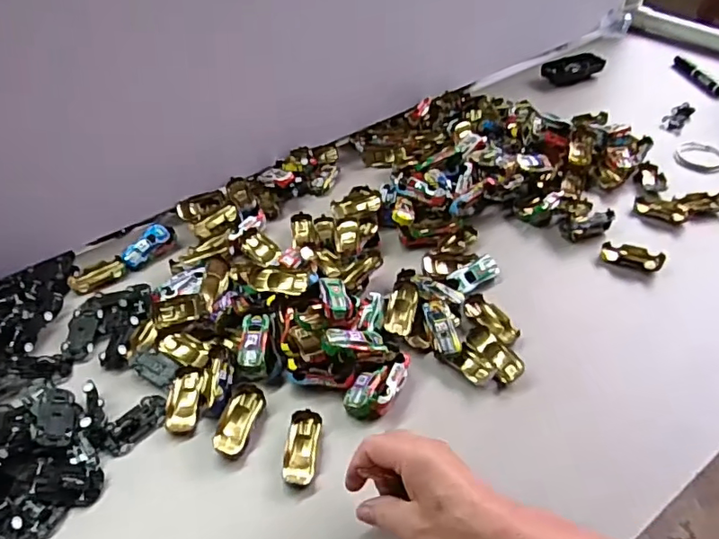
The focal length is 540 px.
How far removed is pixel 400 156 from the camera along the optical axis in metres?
0.78

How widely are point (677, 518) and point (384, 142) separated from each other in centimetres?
99.0

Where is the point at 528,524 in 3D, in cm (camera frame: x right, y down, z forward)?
(10.2, 15.4, 33.3)

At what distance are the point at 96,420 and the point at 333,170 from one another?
17.23 inches

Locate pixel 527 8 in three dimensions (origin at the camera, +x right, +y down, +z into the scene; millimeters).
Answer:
(343, -537, 1136)

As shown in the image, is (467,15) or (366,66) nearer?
(467,15)

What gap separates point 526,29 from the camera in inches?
45.31

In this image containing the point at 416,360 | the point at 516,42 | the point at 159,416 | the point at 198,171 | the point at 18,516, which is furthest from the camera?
the point at 198,171

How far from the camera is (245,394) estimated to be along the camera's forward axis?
49.3 cm

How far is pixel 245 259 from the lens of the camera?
0.63m

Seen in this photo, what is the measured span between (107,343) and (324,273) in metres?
0.24

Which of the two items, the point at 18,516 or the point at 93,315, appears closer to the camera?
the point at 18,516

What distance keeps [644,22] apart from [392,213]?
0.77m

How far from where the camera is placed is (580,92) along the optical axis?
0.93 meters

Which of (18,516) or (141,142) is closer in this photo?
(18,516)

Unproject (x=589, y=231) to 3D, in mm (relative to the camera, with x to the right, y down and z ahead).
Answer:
(272, -45, 661)

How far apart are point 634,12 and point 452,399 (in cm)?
94.0

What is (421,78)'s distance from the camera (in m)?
1.31

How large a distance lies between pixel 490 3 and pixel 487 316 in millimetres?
878

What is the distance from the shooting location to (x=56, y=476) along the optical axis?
1.410ft

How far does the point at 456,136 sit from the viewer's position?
0.77m

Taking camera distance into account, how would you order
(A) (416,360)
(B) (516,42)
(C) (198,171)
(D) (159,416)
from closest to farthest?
(D) (159,416), (A) (416,360), (B) (516,42), (C) (198,171)

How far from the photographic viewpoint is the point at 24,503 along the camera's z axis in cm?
41.9
